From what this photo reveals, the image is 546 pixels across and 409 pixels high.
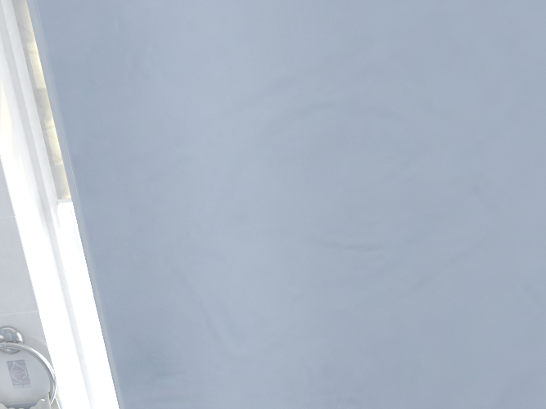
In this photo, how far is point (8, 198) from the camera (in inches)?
91.9

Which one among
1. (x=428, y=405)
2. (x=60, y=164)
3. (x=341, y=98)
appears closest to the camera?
(x=341, y=98)

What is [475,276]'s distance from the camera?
0.21 metres

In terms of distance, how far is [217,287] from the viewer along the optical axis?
219 millimetres

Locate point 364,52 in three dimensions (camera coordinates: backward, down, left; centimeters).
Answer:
(-20, -4, -2)

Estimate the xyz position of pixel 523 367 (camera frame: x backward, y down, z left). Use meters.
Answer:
(-0.22, 0.05, -0.08)

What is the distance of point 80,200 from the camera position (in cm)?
22

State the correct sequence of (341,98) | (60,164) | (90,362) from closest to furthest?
(341,98) < (60,164) < (90,362)

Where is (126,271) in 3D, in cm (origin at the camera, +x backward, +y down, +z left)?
(-22, 2, 4)

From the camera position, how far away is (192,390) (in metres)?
0.23

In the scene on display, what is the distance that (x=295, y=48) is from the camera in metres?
0.20

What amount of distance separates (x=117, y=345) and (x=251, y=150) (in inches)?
3.0

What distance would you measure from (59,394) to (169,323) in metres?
2.47

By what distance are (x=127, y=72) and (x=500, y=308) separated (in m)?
0.13

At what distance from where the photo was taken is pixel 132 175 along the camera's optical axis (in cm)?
21

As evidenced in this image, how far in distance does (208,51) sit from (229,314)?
78 millimetres

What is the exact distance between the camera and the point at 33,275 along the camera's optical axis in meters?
2.42

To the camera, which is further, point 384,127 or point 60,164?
point 60,164

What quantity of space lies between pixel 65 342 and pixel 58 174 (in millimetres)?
604

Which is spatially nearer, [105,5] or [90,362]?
[105,5]

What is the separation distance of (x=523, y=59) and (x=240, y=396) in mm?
131

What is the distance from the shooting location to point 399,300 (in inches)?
8.5

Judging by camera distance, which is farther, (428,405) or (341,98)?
(428,405)
